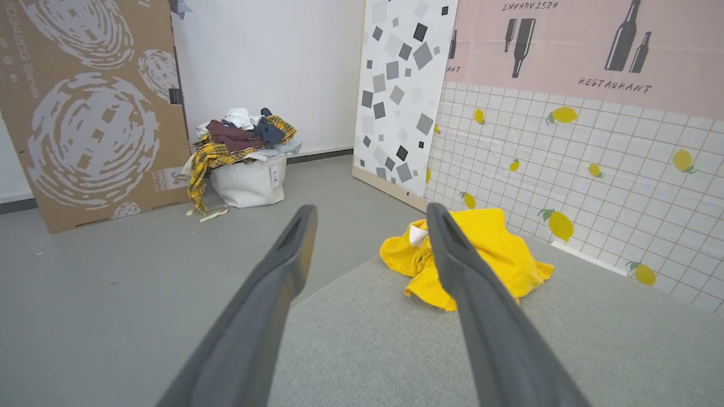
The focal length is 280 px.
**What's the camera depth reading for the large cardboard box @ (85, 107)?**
0.968 m

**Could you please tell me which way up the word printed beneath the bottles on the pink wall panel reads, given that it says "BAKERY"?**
It actually says "RESTAURANT", right way up.

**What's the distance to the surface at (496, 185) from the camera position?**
1.086 m

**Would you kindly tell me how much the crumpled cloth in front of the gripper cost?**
I'm sorry, but the photo can't show what the cloth cost.

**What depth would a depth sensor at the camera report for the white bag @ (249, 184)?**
1.299 m

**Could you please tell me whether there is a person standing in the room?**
No, there is no person visible in the room.

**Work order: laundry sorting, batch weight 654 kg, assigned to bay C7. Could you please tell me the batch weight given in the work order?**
It is 654 kg.

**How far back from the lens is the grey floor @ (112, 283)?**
0.868 m

